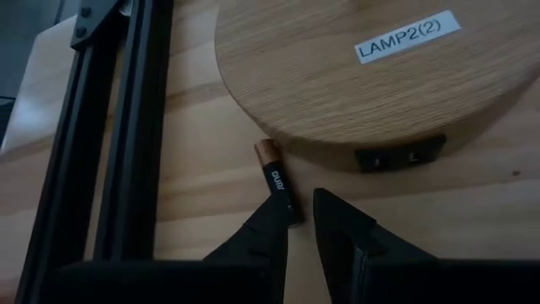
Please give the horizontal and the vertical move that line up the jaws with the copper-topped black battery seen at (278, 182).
Left by 0.7 cm, up by 0.1 cm.
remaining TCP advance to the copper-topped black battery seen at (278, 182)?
1.6 cm.
